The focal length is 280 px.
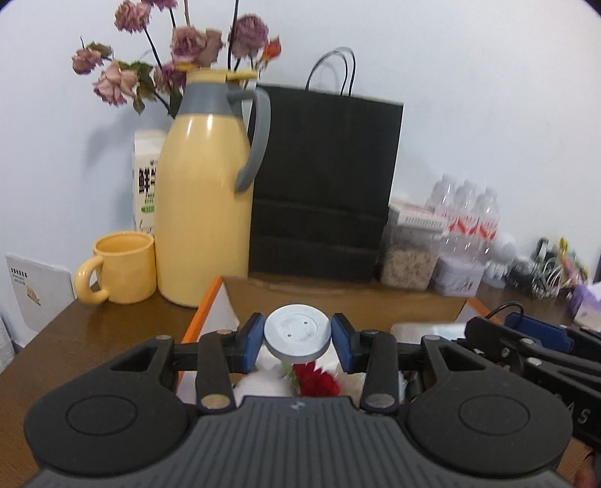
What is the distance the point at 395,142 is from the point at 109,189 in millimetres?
643

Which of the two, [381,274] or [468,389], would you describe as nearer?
[468,389]

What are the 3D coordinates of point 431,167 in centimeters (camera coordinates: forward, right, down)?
(55.1, 29.2, -18.5)

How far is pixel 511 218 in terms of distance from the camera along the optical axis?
1.918ft

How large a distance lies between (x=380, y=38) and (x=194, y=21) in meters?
0.410

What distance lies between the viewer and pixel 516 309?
46.4 centimetres

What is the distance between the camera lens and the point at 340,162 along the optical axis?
1.469 feet

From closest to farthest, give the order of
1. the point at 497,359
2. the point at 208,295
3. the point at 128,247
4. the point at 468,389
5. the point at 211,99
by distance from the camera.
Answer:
the point at 468,389, the point at 497,359, the point at 208,295, the point at 211,99, the point at 128,247

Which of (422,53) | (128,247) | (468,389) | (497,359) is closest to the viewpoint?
(468,389)

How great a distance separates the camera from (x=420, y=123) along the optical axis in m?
0.519

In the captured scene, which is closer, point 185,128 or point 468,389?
point 468,389

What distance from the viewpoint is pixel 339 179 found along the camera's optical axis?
17.97 inches

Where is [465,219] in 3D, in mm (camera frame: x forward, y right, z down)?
(541, 368, -69)

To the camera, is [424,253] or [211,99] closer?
[211,99]

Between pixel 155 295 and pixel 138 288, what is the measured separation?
0.033m

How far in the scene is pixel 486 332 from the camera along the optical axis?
0.148 meters

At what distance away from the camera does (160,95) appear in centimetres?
38.5

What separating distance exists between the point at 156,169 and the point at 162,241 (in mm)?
96

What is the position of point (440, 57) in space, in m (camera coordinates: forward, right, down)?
(0.458, 0.315, -0.433)

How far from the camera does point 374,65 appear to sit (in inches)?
18.79

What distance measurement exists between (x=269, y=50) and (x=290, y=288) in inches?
11.77

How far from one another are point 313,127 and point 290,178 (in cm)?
9.6

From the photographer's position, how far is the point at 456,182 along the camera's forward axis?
55.9 cm
